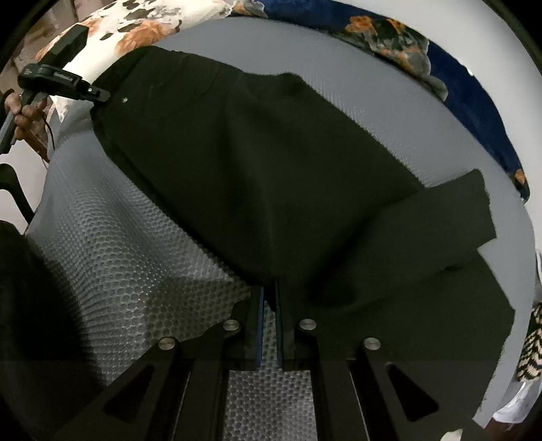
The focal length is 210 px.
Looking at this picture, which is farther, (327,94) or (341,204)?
(327,94)

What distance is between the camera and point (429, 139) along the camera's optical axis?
0.229 metres

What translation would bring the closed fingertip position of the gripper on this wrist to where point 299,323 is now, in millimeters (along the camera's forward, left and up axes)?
(-48, -12, -3)

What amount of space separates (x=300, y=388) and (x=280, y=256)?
0.352 feet

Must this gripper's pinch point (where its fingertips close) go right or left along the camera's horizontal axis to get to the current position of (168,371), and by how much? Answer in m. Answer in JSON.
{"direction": "left", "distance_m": 0.035}

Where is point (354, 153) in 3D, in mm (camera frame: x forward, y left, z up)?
(193, -87, 78)

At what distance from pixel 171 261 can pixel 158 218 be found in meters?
0.042

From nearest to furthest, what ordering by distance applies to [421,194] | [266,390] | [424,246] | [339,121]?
[266,390]
[424,246]
[421,194]
[339,121]

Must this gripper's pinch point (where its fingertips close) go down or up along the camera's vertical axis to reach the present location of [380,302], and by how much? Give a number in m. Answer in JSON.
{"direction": "down", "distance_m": 0.021}

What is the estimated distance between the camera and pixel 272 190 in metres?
0.167

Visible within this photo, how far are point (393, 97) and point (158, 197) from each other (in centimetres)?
37.9

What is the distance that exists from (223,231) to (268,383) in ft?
0.405

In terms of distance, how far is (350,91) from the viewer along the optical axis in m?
0.246

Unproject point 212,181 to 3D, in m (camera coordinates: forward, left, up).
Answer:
(0.168, 0.048, 0.040)

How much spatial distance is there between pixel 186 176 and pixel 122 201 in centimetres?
7.0

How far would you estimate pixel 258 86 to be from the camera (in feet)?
0.712

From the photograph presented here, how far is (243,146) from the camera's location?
0.174 metres

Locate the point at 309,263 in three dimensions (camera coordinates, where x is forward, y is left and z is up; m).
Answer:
(0.155, -0.030, -0.026)

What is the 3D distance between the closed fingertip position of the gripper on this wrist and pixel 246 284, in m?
0.031

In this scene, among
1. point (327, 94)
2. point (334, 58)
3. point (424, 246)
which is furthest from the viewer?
point (334, 58)

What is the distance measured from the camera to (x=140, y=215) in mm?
162

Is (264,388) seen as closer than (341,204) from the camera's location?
Yes

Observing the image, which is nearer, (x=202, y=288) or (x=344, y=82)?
(x=202, y=288)

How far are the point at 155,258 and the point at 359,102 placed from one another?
0.312 metres

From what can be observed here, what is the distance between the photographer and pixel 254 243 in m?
0.152

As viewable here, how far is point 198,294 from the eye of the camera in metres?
0.145

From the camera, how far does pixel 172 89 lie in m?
0.197
